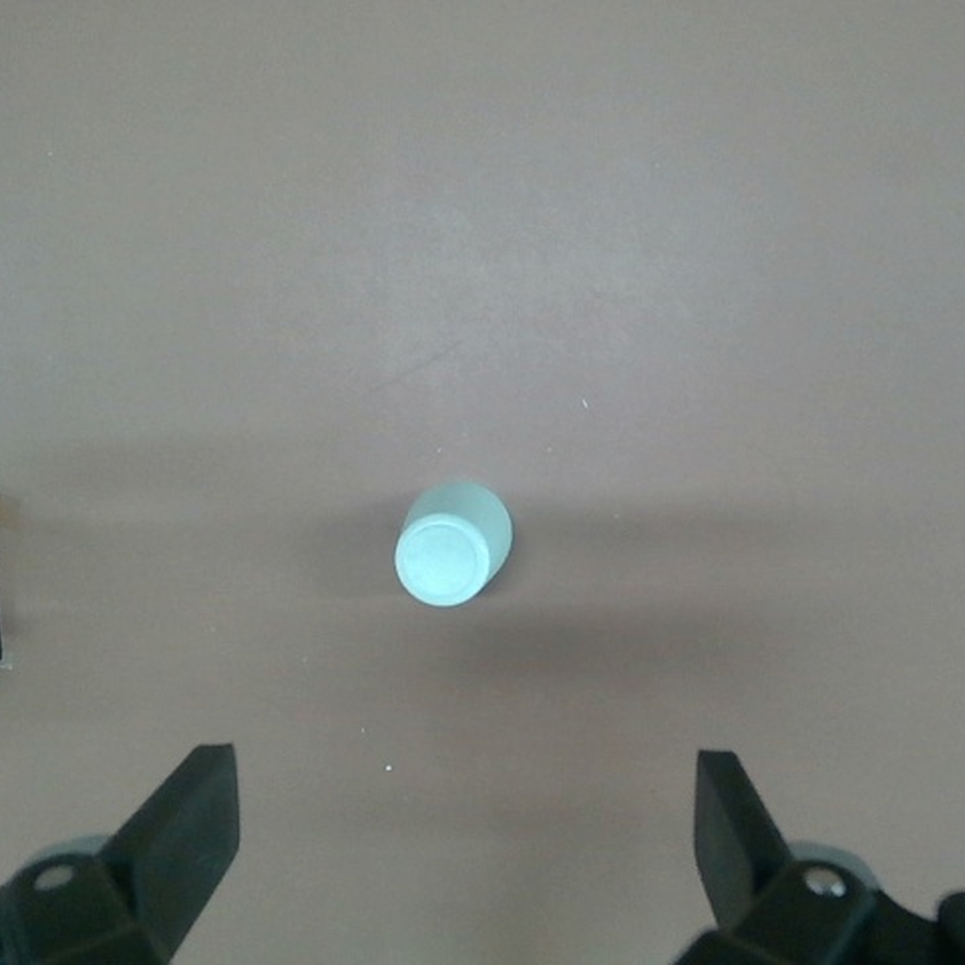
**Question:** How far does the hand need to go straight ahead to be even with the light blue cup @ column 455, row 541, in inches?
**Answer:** Depth-wise, along the approach, the light blue cup @ column 455, row 541 lies in front of the fingers by 11.6 inches.

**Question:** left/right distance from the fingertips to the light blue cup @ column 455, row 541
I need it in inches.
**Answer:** The TCP must translate sideways to align with the light blue cup @ column 455, row 541, by 1.1 inches to the left.

